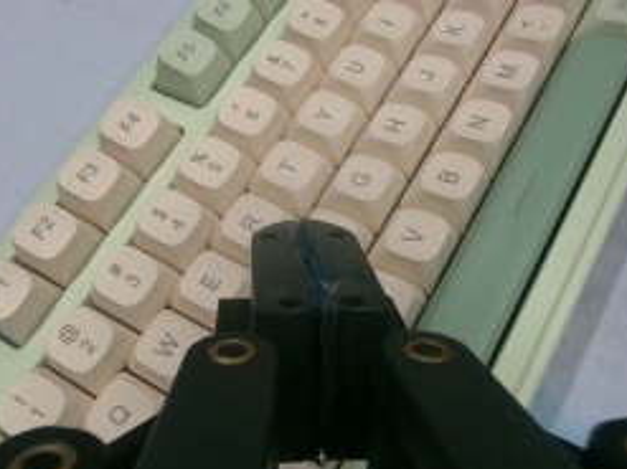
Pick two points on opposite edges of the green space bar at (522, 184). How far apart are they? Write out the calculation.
Physical size ≈ 1.7 cm
Endpoints: (500, 173), (564, 205)
Size in pixels = sqrt((564 - 500)^2 + (205 - 173)^2) = 72 px
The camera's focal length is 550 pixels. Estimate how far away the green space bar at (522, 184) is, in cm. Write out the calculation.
Distance from the camera = focal length * physical size / size in pixels = 550 * 1.7 / 72 = 13.0 cm
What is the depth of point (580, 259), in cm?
13.2
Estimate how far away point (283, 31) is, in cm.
16.4
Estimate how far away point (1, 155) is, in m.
0.213
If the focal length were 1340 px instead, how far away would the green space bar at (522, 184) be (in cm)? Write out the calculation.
Distance from the camera = focal length * physical size / size in pixels = 1340 * 1.7 / 72 = 31.6 cm
